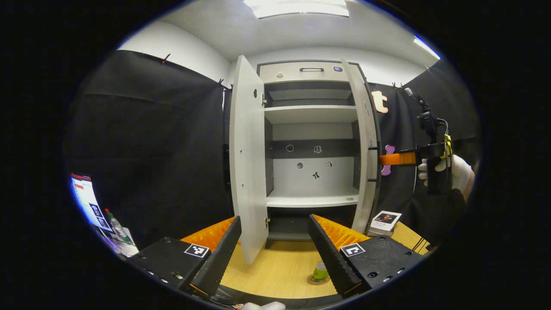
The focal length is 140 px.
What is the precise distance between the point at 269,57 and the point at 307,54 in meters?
0.515

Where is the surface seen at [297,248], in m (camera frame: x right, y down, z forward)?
(0.098, 0.532, 0.568)

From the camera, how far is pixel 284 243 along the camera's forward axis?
0.626 metres

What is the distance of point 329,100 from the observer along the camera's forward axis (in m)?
0.708

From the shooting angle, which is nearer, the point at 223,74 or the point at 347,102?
the point at 347,102

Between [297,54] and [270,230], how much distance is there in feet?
6.906

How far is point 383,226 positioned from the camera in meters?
0.469

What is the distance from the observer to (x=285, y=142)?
0.771 metres

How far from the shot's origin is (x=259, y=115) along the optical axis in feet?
1.548

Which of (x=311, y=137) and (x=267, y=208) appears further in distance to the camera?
(x=311, y=137)

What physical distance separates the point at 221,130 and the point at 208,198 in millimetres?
645

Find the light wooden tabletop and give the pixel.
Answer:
[275,271]

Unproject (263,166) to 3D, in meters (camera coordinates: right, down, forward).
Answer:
(-0.056, 0.036, 0.507)

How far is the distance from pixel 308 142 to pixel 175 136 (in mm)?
826

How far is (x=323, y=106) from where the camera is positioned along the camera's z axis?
1.611ft

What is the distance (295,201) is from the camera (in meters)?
0.566

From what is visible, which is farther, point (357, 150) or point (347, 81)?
point (357, 150)

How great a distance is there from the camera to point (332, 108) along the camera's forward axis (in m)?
0.496
